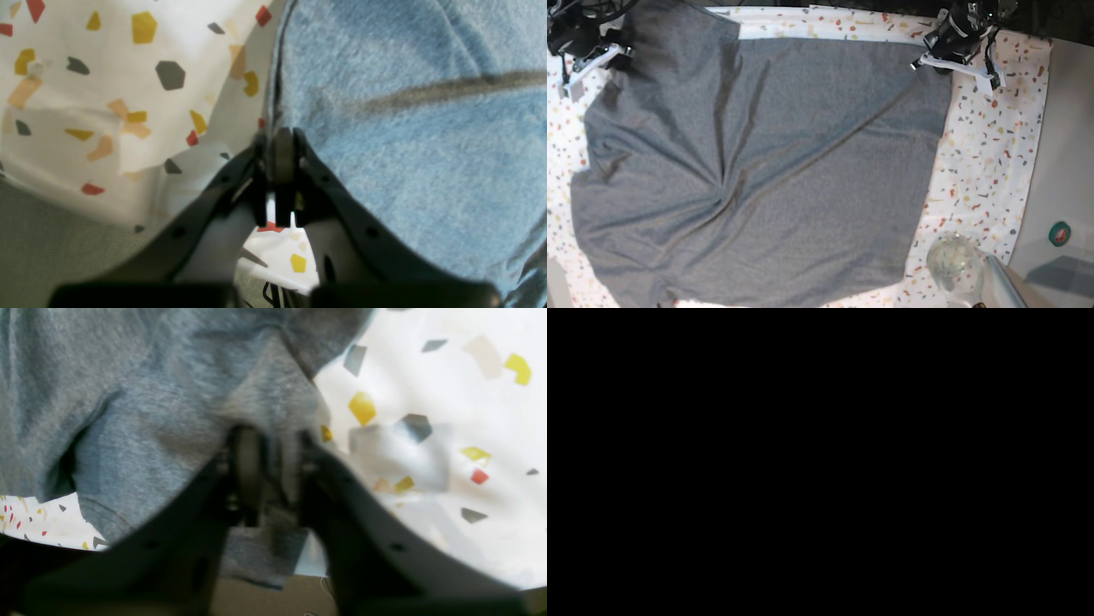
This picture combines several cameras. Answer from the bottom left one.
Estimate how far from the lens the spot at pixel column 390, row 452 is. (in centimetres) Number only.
10.8
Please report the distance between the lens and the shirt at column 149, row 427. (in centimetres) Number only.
13.3
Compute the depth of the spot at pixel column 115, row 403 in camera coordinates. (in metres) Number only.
0.134
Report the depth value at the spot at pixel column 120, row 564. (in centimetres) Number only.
5.1
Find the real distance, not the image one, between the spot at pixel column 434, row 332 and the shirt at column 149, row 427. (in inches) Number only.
5.6
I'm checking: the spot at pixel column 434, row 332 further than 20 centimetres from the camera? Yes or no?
no
